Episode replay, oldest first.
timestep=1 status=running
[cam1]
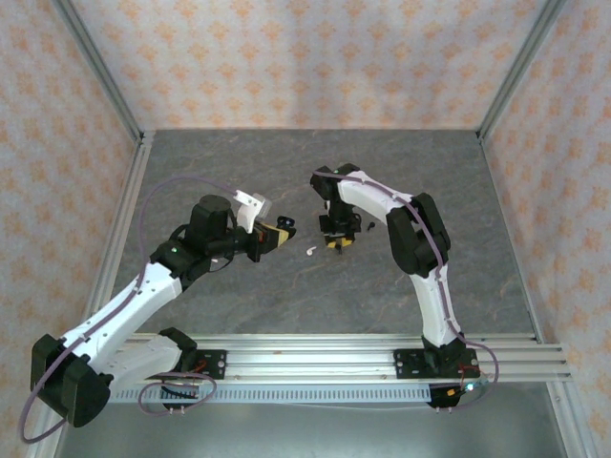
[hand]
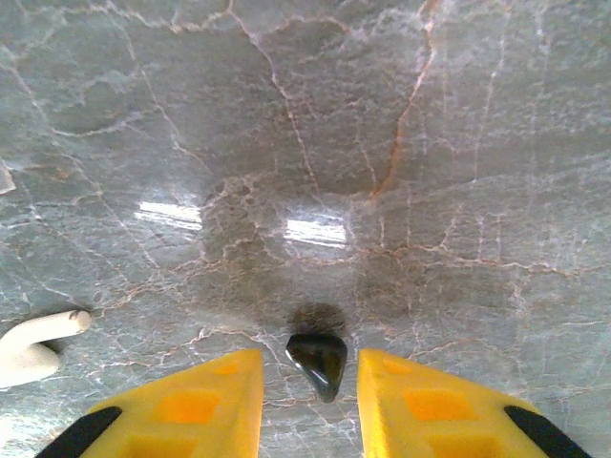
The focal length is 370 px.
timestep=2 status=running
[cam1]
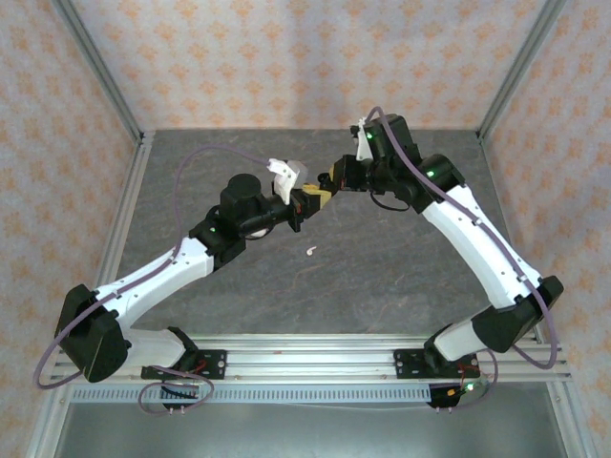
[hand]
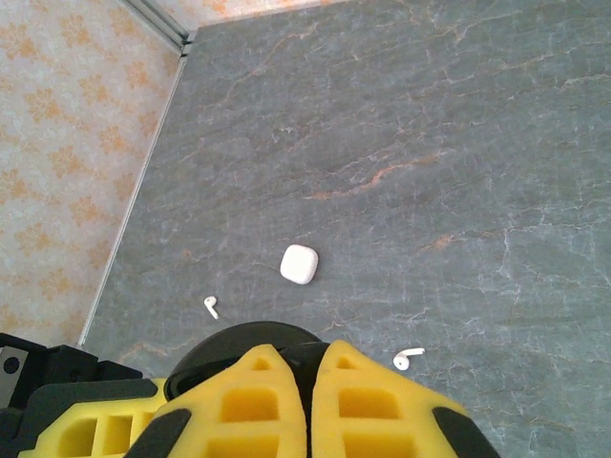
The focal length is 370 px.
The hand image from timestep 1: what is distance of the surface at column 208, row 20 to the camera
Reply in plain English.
From the look of it, the surface at column 208, row 20 is 61mm from the camera.
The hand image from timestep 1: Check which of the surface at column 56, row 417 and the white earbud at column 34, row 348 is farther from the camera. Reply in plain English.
Of the surface at column 56, row 417 and the white earbud at column 34, row 348, the one sitting further away is the surface at column 56, row 417.
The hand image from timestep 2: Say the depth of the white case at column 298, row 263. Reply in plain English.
Seen from the camera, the white case at column 298, row 263 lies at a depth of 453mm.
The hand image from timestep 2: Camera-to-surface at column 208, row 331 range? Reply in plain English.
Along the camera's viewing axis, the surface at column 208, row 331 is 516mm out.
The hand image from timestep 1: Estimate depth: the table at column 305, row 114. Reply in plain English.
From where the picture was taken, the table at column 305, row 114 is about 69mm away.
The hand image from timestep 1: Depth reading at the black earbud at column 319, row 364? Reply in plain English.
The estimated depth of the black earbud at column 319, row 364 from the camera is 99mm.
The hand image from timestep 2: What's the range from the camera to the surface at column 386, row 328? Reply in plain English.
In camera coordinates, the surface at column 386, row 328 has a depth of 403mm.
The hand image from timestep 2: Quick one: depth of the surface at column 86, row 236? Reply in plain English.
The depth of the surface at column 86, row 236 is 703mm.
